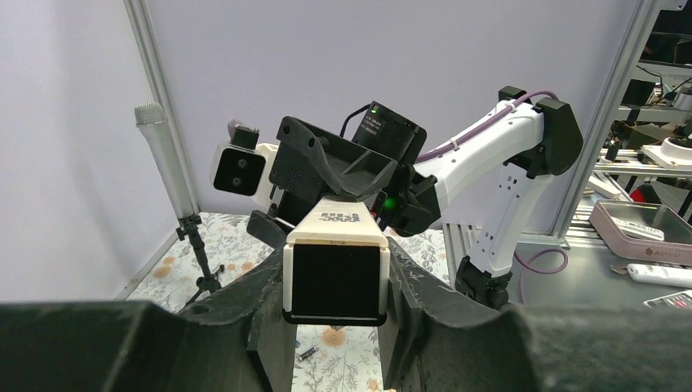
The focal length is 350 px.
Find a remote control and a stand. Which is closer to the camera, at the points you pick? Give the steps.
Remote control: pixel (637, 230), depth ≈ 88.9 cm
Stand: pixel (207, 282), depth ≈ 70.4 cm
Comparison: 70.4 < 88.9
Closer to the camera: stand
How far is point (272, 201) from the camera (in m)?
0.32
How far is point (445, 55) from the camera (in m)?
0.74
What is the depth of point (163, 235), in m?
0.94
